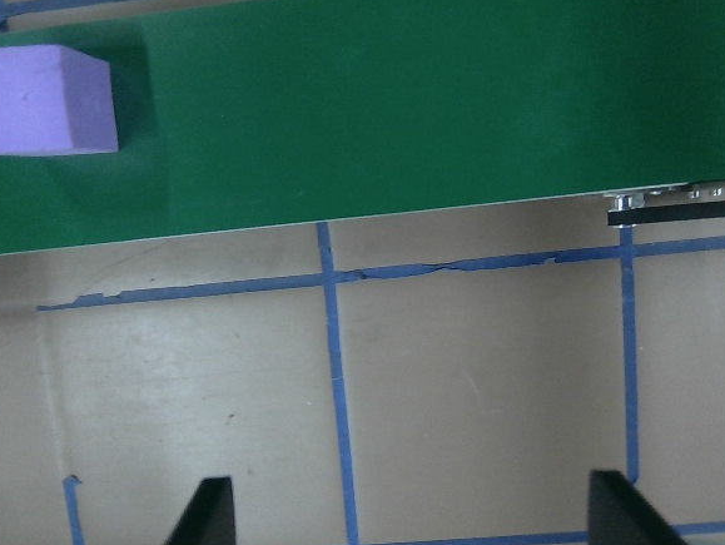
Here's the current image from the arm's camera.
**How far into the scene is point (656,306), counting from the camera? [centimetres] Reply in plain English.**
In this image, the depth of point (656,306) is roughly 46.4 centimetres.

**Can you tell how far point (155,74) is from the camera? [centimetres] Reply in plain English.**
The z-distance from the camera to point (155,74) is 39.5 centimetres.

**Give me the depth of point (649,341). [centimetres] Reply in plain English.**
Point (649,341) is at a depth of 46.7 centimetres.

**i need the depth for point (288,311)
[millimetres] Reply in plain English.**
Point (288,311) has a depth from the camera of 482 millimetres.

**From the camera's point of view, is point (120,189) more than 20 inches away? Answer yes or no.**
No.

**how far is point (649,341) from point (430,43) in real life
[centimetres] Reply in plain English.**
distance from point (430,43) to point (649,341) is roughly 29.2 centimetres

